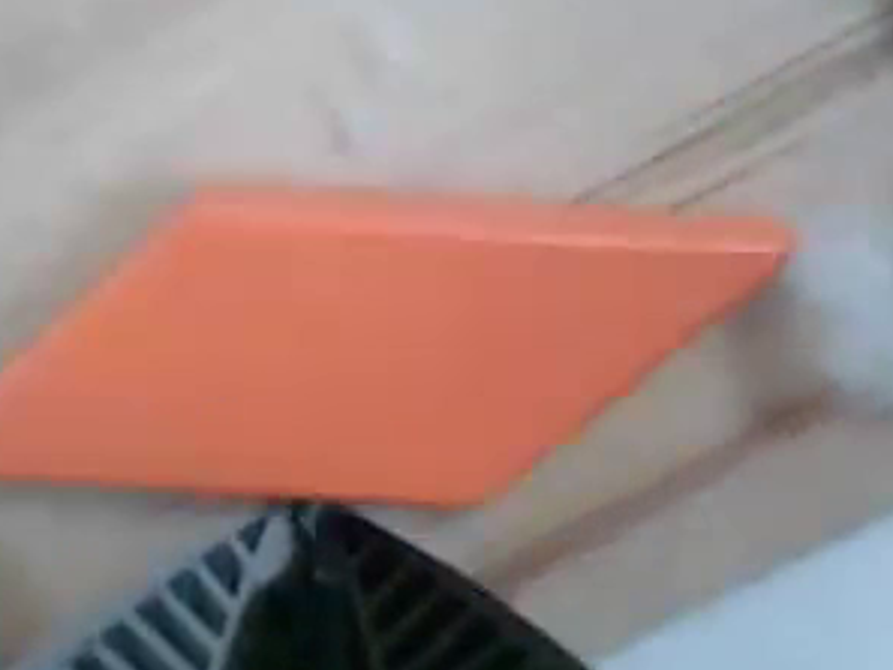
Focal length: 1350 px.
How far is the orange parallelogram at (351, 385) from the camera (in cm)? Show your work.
Real size ~ 2.9 cm
Edge pixels: (345, 499), (362, 193)
Size in pixels = sqrt((362 - 345)**2 + (499 - 193)**2) = 306 px
Depth = focal length * real size / size in pixels = 1350 * 2.9 / 306 = 12.8 cm
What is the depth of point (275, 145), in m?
0.125
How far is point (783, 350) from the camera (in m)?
0.128
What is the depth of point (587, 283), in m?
0.121
